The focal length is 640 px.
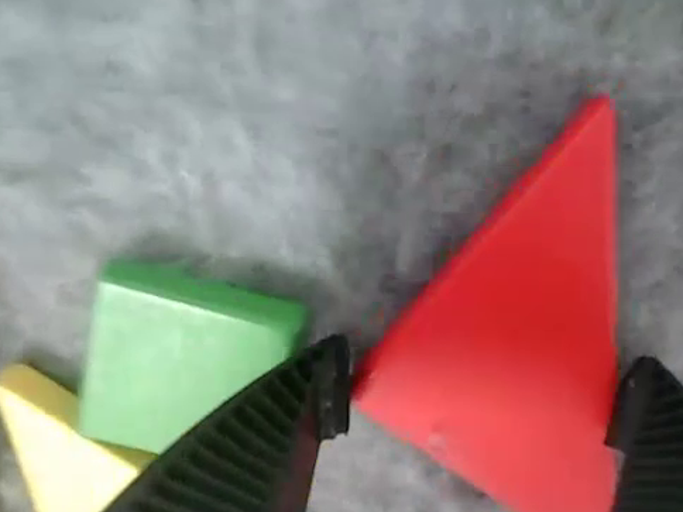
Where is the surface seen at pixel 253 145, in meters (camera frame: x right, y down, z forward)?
(-0.015, -0.019, 0.113)

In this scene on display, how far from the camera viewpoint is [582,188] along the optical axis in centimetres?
10.1

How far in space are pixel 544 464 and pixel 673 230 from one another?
4.9cm

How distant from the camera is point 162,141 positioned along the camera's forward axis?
11.4 centimetres

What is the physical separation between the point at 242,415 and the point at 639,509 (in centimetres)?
5.8

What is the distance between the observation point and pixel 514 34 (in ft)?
0.336

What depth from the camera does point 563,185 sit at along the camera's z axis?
10.1cm

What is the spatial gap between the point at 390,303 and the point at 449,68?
0.044 meters

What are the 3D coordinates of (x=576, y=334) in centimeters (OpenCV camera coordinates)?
(4.1, 1.4, 10.9)

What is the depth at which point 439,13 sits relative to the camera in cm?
10.2

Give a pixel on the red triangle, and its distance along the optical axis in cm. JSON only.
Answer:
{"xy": [546, 285], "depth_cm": 10.6}

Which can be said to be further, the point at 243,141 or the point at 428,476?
the point at 428,476

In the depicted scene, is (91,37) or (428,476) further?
(428,476)

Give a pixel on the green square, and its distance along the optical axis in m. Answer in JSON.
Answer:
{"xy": [188, 349], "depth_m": 0.119}

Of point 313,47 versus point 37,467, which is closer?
point 313,47

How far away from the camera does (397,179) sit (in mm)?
113

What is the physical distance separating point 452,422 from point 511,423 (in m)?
0.011

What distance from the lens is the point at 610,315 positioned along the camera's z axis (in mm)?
108

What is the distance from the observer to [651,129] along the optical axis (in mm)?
106
